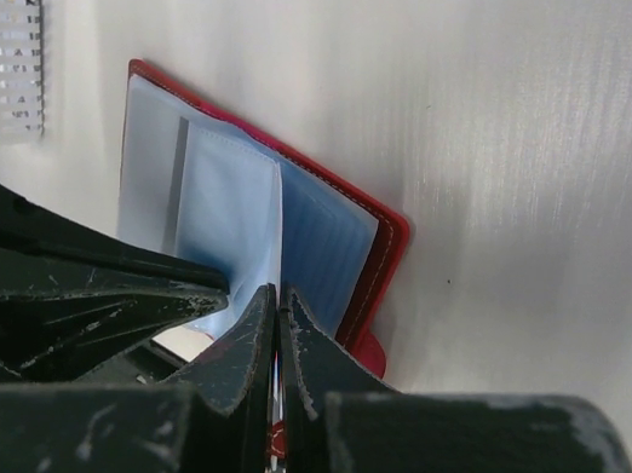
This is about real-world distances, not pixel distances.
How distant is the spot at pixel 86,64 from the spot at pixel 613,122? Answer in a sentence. Between the spot at pixel 613,122 and the spot at pixel 86,64, the distance is 25.0 centimeters.
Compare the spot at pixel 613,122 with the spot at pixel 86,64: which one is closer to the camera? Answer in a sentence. Comparing how far the spot at pixel 613,122 and the spot at pixel 86,64 are from the camera, the nearer is the spot at pixel 613,122.
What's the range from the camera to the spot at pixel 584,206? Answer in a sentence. Looking through the camera, the spot at pixel 584,206 is about 10.9 centimeters away.
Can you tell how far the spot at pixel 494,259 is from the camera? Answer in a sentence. In this image, the depth of the spot at pixel 494,259 is roughly 12.6 centimeters.
